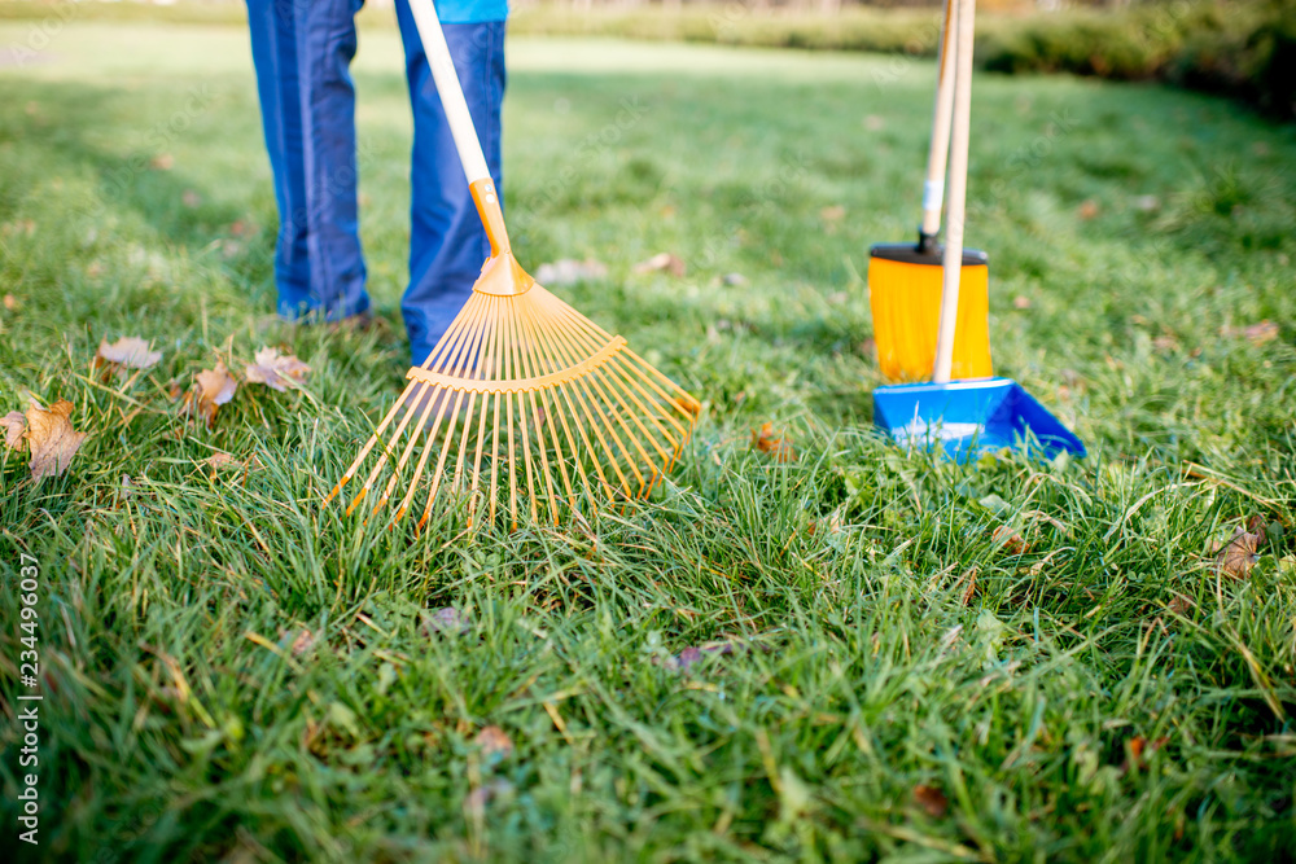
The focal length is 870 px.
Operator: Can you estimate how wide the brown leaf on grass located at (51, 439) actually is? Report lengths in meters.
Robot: Around 0.10 m
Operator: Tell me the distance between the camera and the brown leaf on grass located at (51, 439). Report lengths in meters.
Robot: Around 1.14 m
